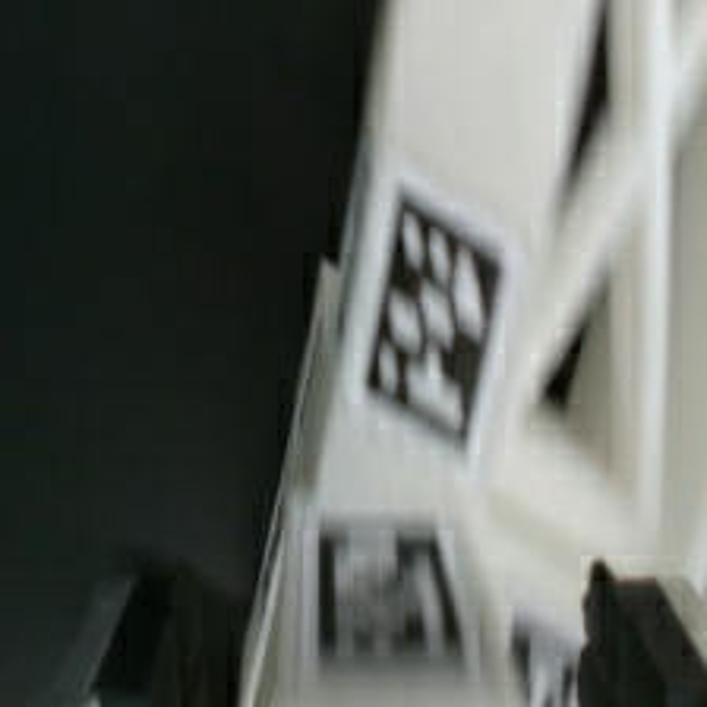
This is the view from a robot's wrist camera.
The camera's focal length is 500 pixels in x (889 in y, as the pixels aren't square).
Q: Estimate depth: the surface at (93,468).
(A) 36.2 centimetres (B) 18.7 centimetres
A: (B) 18.7 centimetres
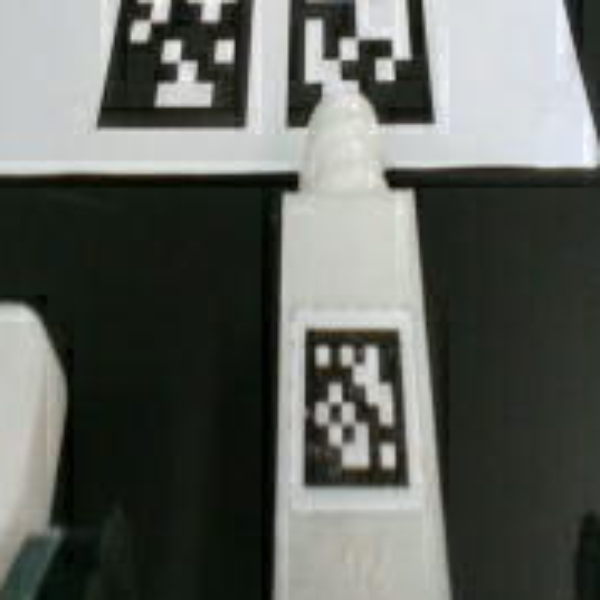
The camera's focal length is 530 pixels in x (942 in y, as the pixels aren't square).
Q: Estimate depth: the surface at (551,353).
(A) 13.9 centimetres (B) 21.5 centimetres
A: (A) 13.9 centimetres
